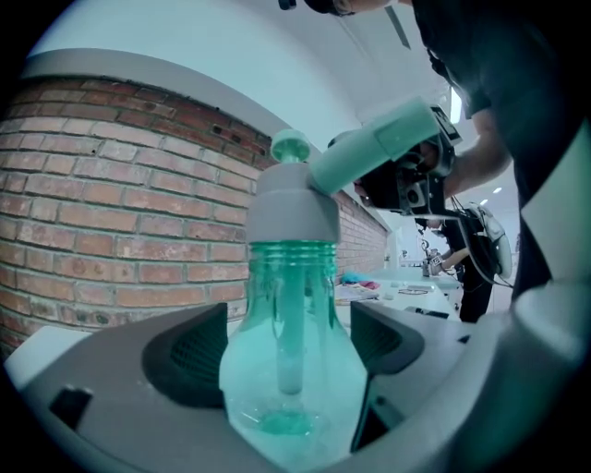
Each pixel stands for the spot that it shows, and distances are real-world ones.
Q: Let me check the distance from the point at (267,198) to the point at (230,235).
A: Around 14.3 inches.
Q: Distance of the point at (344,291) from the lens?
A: Around 24.7 inches.
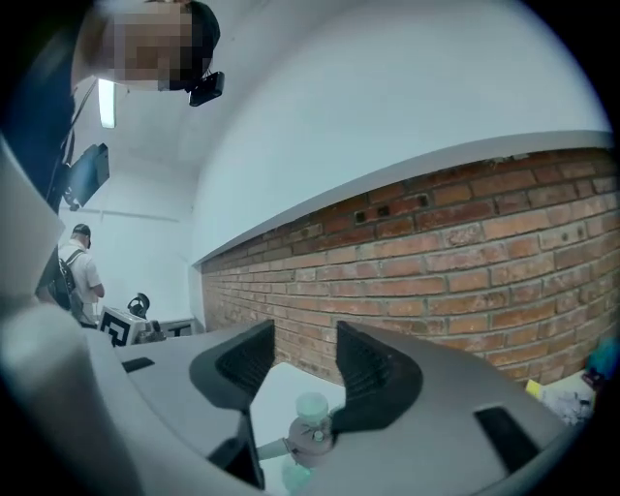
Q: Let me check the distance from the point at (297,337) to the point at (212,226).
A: Around 41.0 inches.
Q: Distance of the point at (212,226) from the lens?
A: Around 41.7 inches.
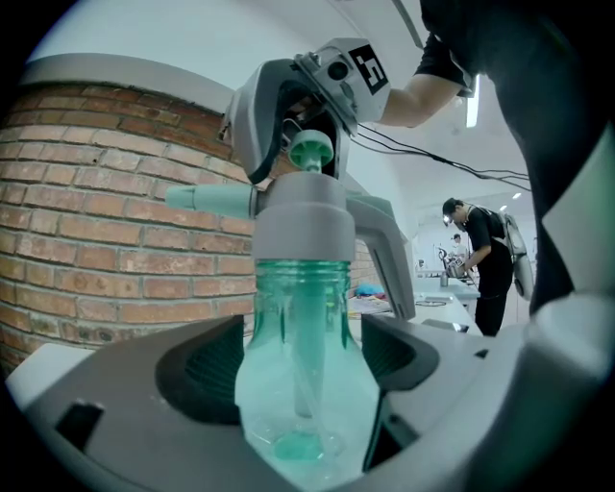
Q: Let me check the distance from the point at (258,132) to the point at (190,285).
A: Around 14.7 inches.
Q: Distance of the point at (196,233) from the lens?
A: Around 12.3 inches.
